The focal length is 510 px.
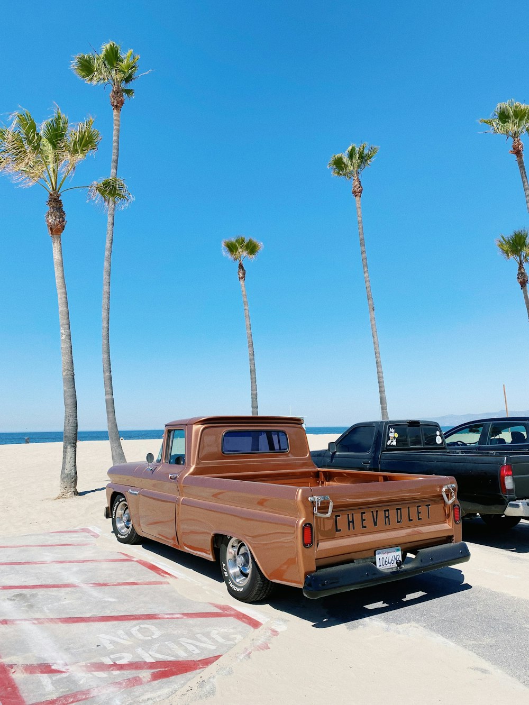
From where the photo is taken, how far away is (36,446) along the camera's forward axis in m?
45.8

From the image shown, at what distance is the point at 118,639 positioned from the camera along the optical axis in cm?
397

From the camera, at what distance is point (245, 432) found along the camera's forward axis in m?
6.06

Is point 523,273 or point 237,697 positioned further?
point 523,273

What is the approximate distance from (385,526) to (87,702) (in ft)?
8.68

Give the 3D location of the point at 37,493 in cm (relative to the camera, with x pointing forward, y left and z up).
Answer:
(1402, 630, -390)

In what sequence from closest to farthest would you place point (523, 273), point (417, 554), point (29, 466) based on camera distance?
point (417, 554)
point (29, 466)
point (523, 273)

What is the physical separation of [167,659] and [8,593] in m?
2.68

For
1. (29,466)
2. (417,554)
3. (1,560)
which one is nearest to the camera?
(417,554)

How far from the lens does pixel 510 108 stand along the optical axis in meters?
21.1

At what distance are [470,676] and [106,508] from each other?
18.6 ft

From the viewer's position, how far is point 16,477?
59.2ft

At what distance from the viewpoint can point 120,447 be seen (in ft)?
52.0

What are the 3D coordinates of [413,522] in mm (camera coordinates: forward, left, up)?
(4719, -1395, -1585)

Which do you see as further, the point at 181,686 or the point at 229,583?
the point at 229,583

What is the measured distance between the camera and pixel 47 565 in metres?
6.43

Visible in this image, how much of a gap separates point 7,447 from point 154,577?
41.4 m

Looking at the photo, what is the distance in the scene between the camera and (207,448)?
5695 millimetres

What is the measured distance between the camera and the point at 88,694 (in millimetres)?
3117

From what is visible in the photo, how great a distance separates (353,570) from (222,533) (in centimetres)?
129

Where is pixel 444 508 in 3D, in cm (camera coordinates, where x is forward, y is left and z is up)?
(503, -179, -155)

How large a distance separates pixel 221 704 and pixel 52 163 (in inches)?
551

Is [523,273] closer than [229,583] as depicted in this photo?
No
